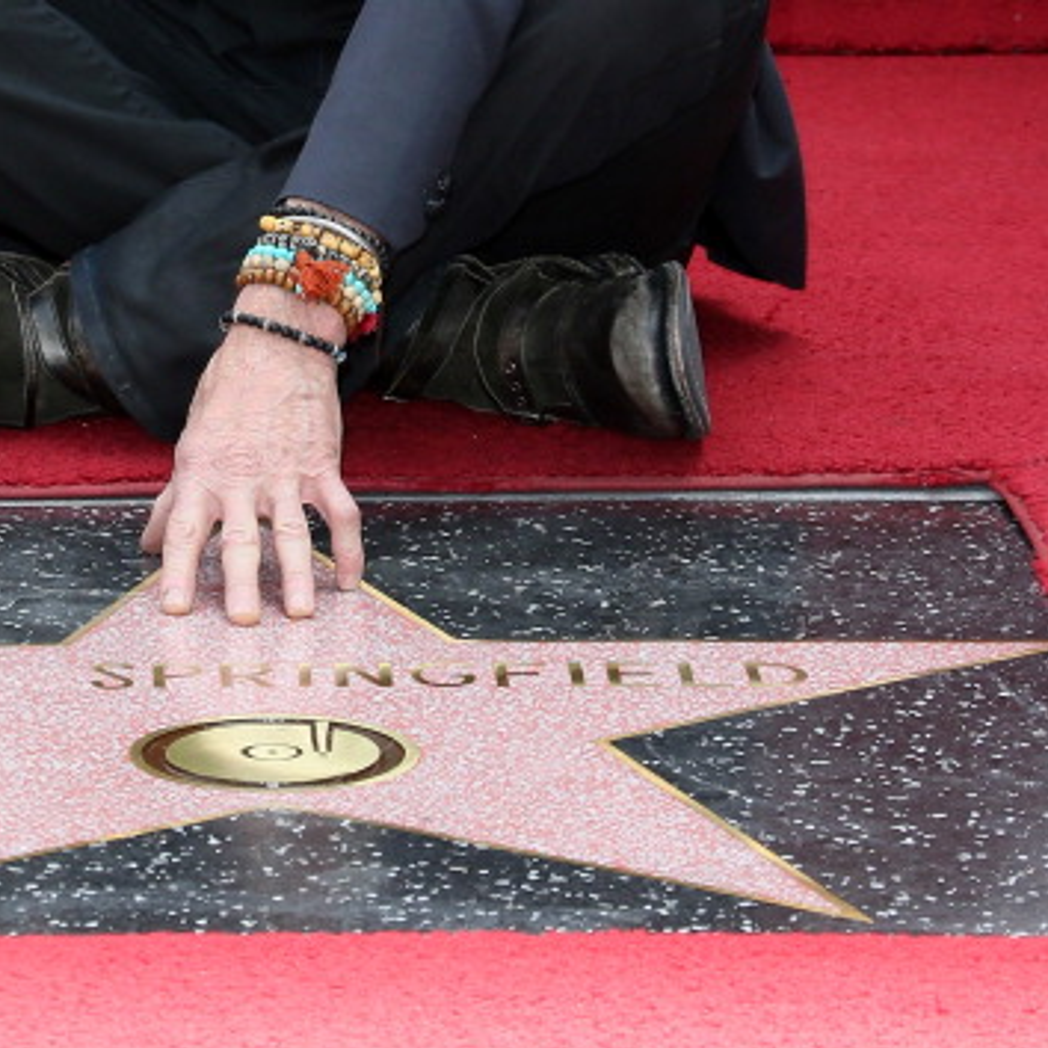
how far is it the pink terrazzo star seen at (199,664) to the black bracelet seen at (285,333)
0.20 m
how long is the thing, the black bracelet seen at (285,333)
0.07 m
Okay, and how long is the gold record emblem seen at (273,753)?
0.15 m
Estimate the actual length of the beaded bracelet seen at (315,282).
0.08 m
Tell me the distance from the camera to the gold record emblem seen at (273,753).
2.44 m
